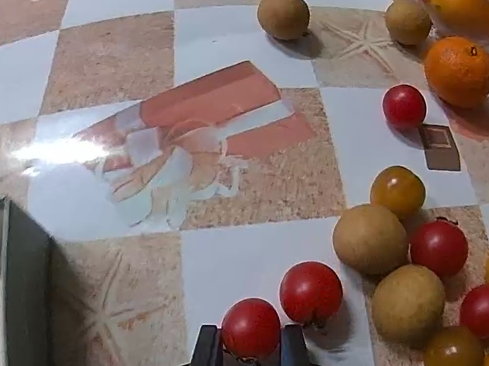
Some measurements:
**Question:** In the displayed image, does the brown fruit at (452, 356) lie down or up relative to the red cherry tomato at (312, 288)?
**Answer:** down

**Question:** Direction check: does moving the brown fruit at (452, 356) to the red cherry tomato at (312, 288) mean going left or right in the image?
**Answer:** left

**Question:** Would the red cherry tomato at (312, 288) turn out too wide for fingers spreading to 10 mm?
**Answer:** yep

